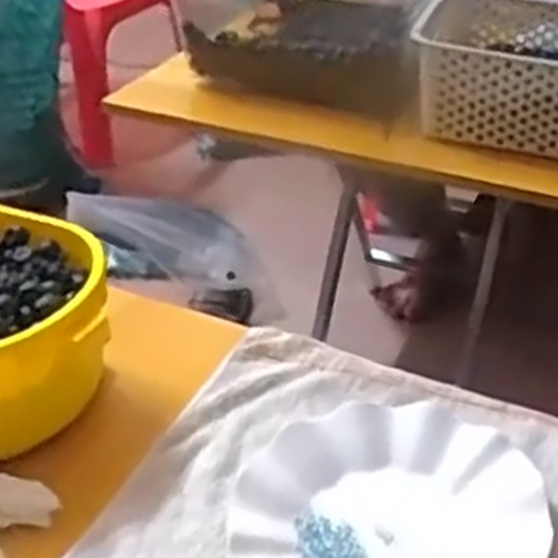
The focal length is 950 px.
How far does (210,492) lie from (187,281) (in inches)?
62.34

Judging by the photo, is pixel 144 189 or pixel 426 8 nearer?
pixel 426 8

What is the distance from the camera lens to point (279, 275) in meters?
2.16

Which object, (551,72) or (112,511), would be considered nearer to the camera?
(112,511)

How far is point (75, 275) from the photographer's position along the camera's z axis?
0.65 metres

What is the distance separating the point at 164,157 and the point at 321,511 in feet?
4.92

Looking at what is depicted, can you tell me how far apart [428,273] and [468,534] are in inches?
40.83

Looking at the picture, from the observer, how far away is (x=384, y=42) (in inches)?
40.76

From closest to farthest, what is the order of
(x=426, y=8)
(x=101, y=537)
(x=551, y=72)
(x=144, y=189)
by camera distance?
(x=101, y=537)
(x=551, y=72)
(x=426, y=8)
(x=144, y=189)

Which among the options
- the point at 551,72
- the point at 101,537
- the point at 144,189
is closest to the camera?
the point at 101,537

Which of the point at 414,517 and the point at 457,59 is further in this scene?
the point at 457,59

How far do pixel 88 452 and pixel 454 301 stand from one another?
991mm

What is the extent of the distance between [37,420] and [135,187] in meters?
1.51

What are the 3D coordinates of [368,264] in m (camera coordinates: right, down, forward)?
(0.157, -0.025, 1.644)

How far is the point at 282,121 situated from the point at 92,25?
1.04 m

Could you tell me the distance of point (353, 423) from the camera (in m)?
0.62

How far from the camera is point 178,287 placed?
2.14 meters

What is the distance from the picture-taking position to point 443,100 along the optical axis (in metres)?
0.98

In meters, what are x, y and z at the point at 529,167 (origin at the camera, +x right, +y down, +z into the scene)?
(0.264, -0.117, 0.981)

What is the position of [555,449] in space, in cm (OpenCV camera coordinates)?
(18.6, 11.5, 62.1)

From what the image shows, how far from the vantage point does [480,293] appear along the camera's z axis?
1.57 m

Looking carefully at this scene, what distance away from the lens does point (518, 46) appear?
3.708ft

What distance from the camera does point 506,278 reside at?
1546 mm
